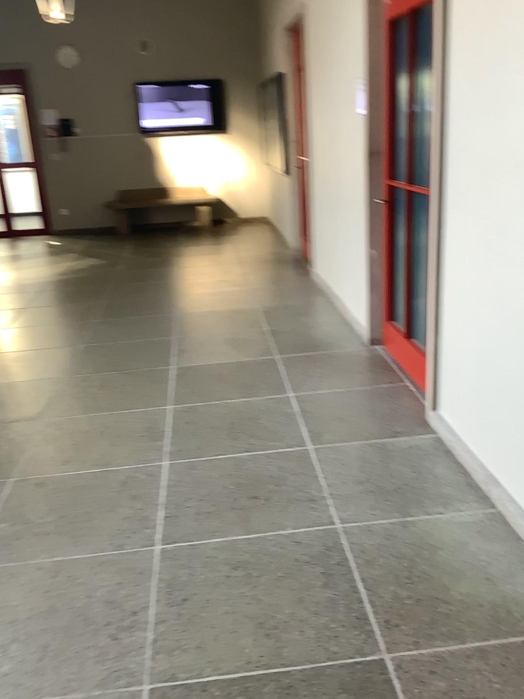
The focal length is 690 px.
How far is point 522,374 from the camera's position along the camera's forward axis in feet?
7.87

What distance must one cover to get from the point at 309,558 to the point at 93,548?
813 millimetres

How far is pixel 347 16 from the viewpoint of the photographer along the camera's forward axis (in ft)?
14.7

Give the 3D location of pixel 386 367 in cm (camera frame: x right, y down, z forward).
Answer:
(77, 11, 420)

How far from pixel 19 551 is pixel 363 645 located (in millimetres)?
1345

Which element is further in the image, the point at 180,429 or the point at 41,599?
the point at 180,429

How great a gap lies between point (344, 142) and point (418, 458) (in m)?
2.64

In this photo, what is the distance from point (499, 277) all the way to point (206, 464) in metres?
1.53

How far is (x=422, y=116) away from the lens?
340 centimetres

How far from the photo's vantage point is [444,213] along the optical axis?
118 inches

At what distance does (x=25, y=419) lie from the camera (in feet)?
12.5

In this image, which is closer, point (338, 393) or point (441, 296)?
point (441, 296)

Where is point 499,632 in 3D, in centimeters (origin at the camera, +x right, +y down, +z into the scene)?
(71, 85, 204)

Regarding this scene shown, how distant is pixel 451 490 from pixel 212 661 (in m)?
1.27

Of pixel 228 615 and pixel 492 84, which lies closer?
pixel 228 615

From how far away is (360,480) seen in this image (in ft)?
9.62

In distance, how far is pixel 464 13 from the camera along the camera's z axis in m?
2.63

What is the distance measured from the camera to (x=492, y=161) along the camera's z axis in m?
2.48

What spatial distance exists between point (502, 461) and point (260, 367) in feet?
6.49

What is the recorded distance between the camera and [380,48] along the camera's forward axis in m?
4.03

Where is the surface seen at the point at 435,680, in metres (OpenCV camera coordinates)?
(0.48, 0.91, 1.89)

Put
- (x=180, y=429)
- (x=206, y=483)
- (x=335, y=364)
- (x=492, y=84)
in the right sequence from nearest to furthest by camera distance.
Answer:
(x=492, y=84) < (x=206, y=483) < (x=180, y=429) < (x=335, y=364)

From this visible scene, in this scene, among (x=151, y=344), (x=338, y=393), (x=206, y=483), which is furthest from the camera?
(x=151, y=344)
